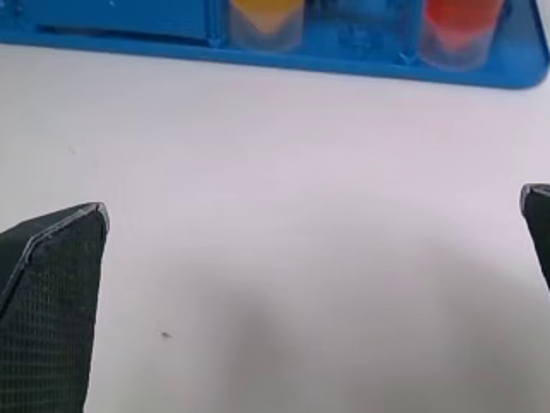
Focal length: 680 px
Q1. What distance separates the spot at pixel 40,374 from the camera?
a. 0.07 m
b. 0.16 m
c. 0.02 m
d. 0.03 m
A1. a

Q2. Need depth of the spot at pixel 297,326 from the camera.
a. 0.26 m
b. 0.17 m
A2. b

Q3. Who's closer to the camera, the spot at pixel 429,11 or the spot at pixel 377,374?
a. the spot at pixel 429,11
b. the spot at pixel 377,374
A3. b

Q4. Which is closer: the spot at pixel 276,12, the spot at pixel 204,388?
a. the spot at pixel 276,12
b. the spot at pixel 204,388
A4. b

